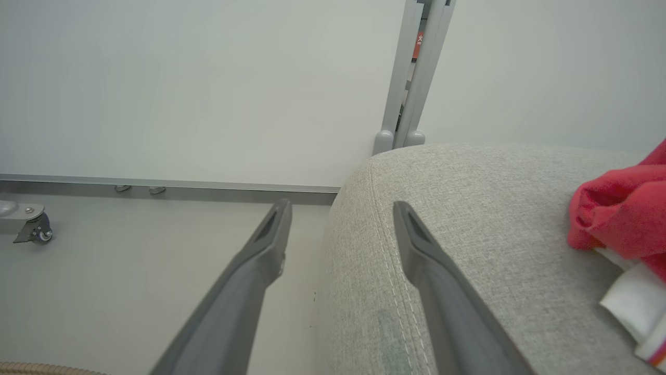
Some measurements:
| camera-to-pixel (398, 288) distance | 158 millimetres |
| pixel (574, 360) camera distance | 106 millimetres |
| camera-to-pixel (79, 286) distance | 468 millimetres |
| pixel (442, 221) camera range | 181 millimetres |
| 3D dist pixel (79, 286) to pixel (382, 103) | 682 millimetres |
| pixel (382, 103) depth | 511 millimetres |
